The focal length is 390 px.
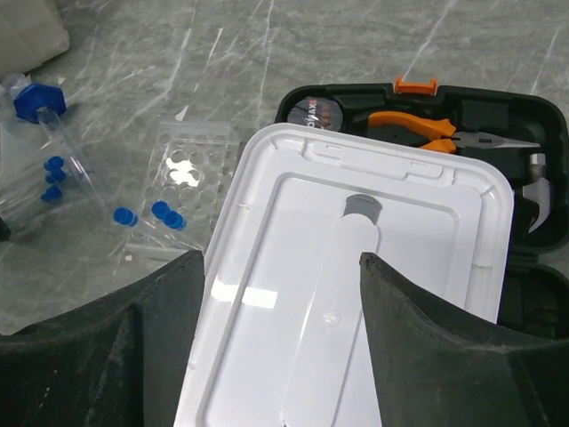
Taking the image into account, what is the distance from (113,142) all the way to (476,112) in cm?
37.4

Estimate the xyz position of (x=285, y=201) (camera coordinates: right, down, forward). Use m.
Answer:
(0.001, -0.010, 0.329)

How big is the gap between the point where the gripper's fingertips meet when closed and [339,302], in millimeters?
160

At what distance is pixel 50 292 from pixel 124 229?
0.307 feet

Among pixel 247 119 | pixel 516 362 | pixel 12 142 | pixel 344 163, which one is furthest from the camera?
pixel 12 142

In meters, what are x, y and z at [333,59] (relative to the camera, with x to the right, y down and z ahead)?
(0.054, -0.168, 0.417)

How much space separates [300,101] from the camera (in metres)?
0.38

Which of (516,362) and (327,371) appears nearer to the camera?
(516,362)

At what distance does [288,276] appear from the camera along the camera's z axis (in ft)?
1.01

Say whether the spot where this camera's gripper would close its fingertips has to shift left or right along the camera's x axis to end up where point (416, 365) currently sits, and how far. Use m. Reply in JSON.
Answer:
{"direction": "right", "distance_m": 0.028}

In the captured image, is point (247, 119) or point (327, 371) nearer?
point (327, 371)

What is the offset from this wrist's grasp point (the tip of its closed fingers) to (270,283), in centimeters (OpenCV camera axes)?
(-0.9, 3.8, 16.1)

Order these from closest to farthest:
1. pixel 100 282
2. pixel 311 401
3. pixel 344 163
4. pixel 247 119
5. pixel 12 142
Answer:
pixel 311 401, pixel 344 163, pixel 100 282, pixel 247 119, pixel 12 142

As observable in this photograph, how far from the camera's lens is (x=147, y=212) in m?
0.40

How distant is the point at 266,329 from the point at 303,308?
0.109 feet

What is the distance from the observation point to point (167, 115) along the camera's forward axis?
0.43 meters

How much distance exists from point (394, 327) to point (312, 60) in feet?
1.25

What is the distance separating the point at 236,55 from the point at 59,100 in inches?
8.15

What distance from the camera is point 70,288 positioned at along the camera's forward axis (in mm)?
382

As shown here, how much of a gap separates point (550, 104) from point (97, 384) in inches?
15.19

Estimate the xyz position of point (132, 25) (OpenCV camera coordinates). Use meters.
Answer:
(-0.192, -0.238, 0.488)

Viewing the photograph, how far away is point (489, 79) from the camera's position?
37.6 centimetres

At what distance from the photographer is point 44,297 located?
15.13 inches

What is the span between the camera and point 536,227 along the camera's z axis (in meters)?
0.30

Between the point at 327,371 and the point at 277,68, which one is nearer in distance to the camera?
the point at 327,371

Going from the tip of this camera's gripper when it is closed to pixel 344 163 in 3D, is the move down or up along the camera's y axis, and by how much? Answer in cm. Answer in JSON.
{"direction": "up", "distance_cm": 6.1}

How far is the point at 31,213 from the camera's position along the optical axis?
420mm
